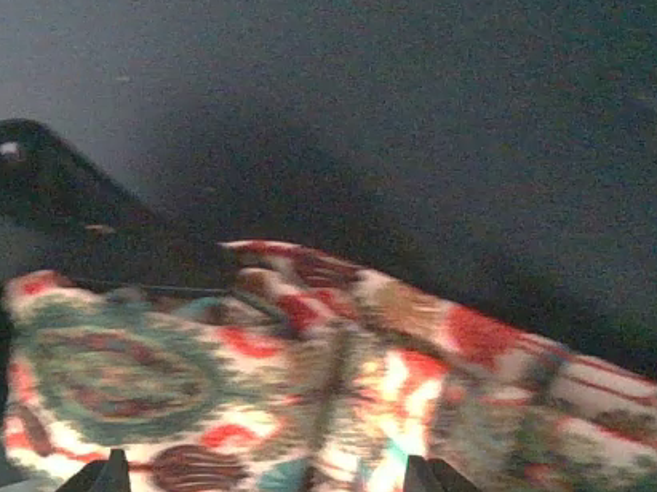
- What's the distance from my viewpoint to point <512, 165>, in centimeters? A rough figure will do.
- about 11 cm
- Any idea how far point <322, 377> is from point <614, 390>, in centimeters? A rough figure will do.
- about 5 cm
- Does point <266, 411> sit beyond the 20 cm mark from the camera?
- no
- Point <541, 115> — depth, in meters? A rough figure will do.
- about 0.10 m
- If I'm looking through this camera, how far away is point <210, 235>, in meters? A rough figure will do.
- about 0.16 m
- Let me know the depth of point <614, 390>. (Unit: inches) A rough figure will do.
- about 4 in
